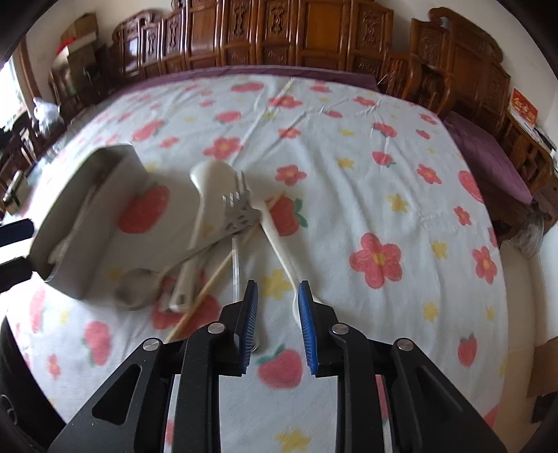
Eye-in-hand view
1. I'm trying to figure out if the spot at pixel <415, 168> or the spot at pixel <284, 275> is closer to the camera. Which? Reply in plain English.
The spot at pixel <284, 275> is closer to the camera.
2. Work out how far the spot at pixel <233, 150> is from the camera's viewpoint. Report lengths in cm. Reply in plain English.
That's 27.4 cm.
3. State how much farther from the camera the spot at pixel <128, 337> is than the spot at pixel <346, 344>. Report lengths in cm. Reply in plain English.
I'd say 7.8 cm.
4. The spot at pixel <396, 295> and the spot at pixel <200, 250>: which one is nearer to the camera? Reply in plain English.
That's the spot at pixel <396, 295>.
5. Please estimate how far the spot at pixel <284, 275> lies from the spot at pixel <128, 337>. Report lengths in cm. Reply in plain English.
It's about 16.0 cm.
